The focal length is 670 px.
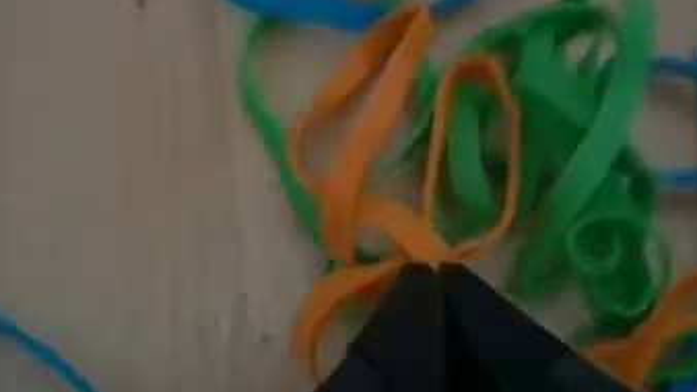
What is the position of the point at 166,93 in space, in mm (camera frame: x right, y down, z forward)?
(-38, -21, 140)

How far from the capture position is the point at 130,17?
0.481ft

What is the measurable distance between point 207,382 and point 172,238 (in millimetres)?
28

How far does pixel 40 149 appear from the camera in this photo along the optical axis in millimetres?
133

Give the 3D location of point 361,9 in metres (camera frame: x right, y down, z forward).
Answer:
(0.003, -0.042, 0.149)

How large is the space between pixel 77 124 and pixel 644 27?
114 mm

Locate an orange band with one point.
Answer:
[378, 126]

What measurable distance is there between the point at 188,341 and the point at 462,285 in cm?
5.4

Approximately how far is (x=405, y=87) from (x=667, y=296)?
0.07 metres

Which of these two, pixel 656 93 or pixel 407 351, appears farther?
pixel 656 93

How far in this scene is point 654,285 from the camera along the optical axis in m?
0.12

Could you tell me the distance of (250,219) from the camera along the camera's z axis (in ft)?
0.43

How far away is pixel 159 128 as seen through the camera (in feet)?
0.45

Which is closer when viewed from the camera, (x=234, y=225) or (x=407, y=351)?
(x=407, y=351)

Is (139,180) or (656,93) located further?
(656,93)

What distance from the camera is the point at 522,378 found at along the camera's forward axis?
0.07 m

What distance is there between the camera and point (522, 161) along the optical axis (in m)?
0.13

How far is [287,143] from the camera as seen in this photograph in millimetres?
137
